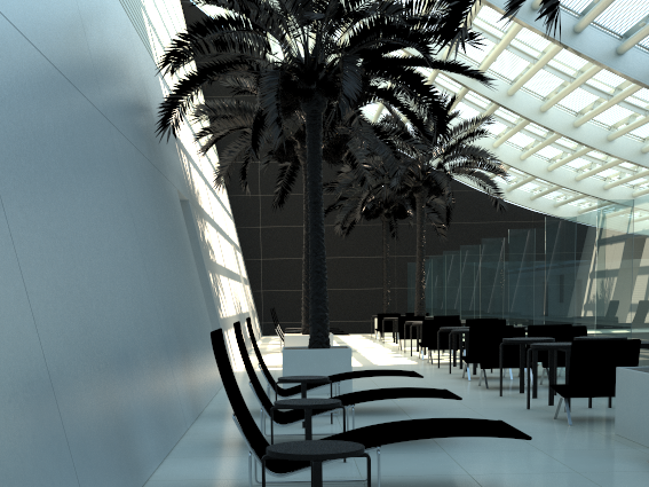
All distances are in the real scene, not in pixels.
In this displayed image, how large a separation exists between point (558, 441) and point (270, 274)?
100 ft

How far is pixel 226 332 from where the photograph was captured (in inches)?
773

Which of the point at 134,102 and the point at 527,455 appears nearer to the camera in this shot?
the point at 527,455

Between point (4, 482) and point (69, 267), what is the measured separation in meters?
2.69

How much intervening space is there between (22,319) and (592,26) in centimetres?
1805

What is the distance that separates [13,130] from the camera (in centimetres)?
613

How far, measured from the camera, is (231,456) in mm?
8486

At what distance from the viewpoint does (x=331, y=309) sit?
3941cm

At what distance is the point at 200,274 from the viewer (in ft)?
61.0

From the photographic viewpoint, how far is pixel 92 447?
5866 mm

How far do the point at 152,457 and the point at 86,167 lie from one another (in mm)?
2452

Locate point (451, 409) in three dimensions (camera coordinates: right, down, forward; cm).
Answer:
(153, 198, 1192)

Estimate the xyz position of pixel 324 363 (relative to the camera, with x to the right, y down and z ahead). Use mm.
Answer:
(1, 1704, 14187)

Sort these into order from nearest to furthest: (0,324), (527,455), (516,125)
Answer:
(0,324) < (527,455) < (516,125)

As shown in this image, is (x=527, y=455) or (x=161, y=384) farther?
(x=161, y=384)

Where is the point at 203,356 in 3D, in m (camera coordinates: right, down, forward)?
(-1.71, 1.58, 13.93)

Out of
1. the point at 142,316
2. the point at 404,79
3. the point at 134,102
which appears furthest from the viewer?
the point at 404,79

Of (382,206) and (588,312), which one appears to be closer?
(588,312)

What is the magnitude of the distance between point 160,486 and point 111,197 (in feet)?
10.5

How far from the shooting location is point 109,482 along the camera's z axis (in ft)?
19.9

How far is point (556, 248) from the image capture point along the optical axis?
17235 mm

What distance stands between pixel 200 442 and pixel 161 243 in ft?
12.2

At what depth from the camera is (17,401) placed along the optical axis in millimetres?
4639
